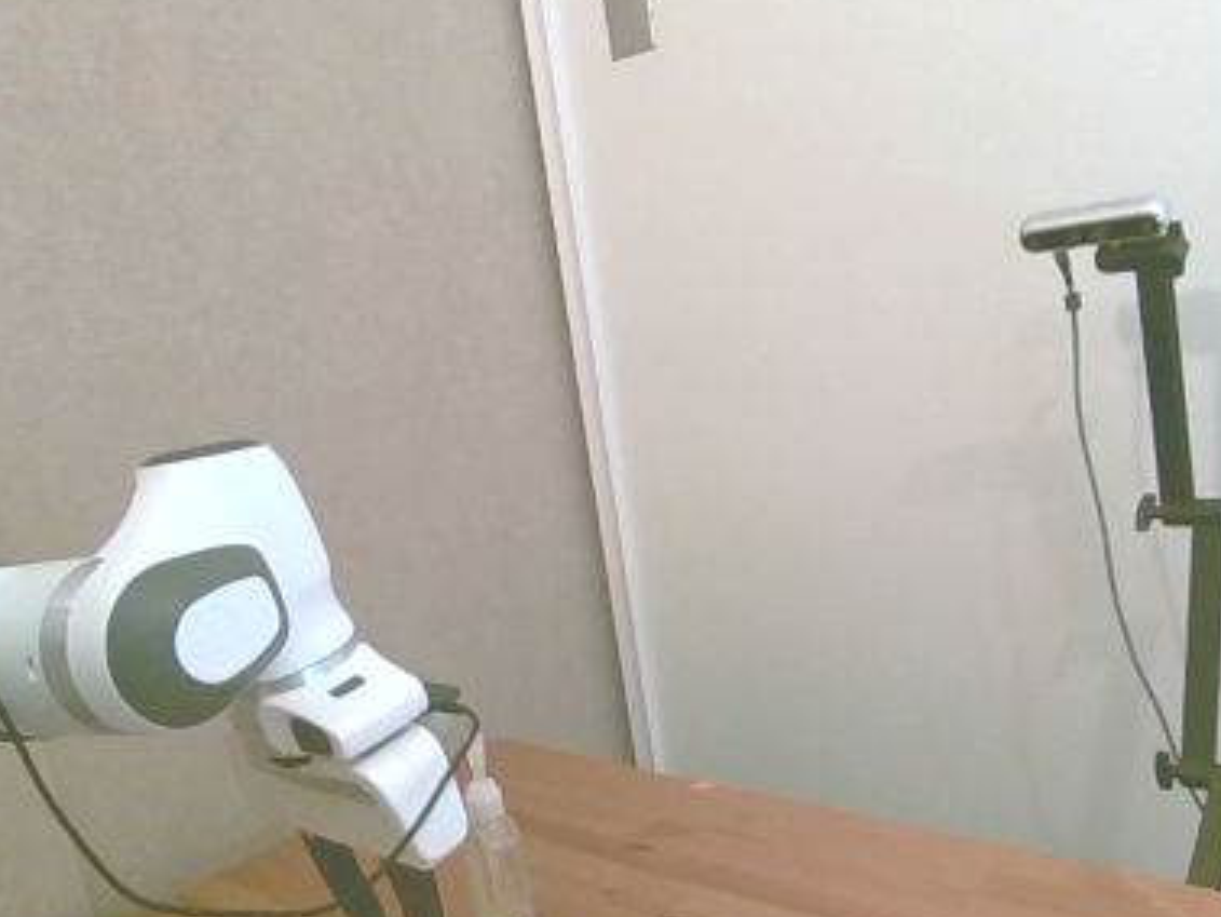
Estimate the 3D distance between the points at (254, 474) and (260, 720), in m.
0.14
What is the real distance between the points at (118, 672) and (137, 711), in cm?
2.3
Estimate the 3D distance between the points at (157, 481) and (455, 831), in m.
0.25
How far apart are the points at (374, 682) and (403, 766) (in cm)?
5.3
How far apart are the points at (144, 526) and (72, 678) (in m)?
0.09
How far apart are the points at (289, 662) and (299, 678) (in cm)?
1.1
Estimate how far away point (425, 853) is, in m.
0.72
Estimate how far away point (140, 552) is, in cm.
64.5
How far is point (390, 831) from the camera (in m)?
0.73
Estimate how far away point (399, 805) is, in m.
0.71
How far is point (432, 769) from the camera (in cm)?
72.6
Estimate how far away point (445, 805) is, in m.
0.73
